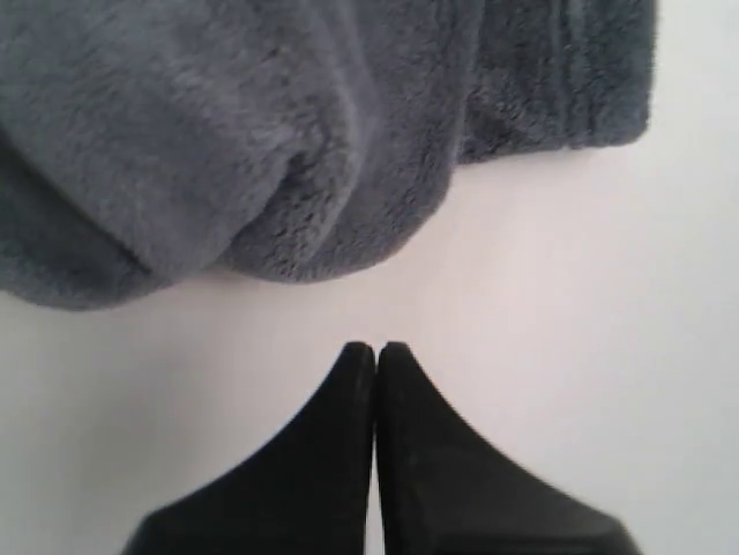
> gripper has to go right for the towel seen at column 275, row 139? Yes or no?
no
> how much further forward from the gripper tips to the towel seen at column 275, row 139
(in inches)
0.6 inches
